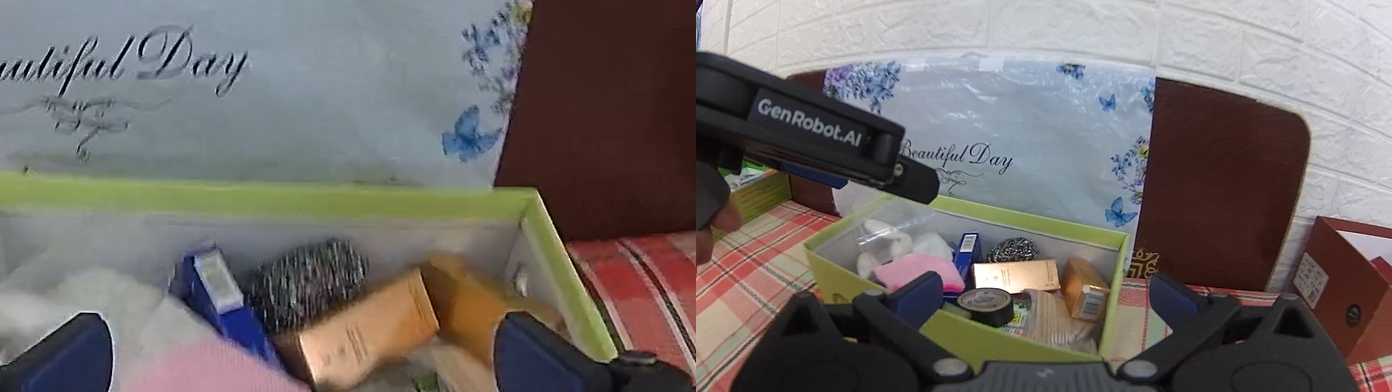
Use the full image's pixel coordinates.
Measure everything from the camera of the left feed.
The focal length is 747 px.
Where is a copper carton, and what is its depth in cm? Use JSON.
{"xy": [369, 341], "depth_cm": 31.4}
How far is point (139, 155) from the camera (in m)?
0.38
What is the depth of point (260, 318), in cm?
32.4
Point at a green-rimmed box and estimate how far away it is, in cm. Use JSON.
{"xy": [253, 193], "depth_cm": 34.2}
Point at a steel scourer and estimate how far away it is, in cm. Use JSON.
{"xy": [309, 270], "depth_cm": 33.8}
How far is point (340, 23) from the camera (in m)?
0.37
